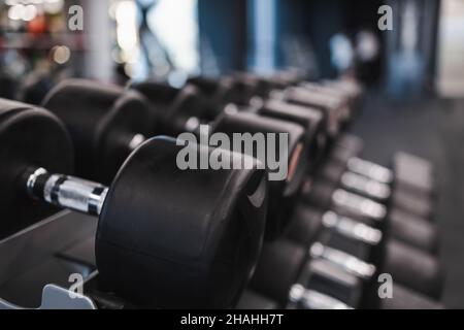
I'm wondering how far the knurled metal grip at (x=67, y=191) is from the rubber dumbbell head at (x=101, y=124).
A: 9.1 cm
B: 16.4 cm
B
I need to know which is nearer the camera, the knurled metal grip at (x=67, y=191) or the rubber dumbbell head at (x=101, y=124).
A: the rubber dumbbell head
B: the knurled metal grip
B
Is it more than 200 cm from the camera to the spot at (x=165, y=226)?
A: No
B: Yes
A
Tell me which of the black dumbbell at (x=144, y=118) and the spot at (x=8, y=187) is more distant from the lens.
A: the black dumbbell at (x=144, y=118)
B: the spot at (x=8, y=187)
A
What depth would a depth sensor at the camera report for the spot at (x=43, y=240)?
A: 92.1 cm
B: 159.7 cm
A
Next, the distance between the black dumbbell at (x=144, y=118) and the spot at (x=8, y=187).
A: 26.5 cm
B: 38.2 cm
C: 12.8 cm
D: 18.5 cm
A
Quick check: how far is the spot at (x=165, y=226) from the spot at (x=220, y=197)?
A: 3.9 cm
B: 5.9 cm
B
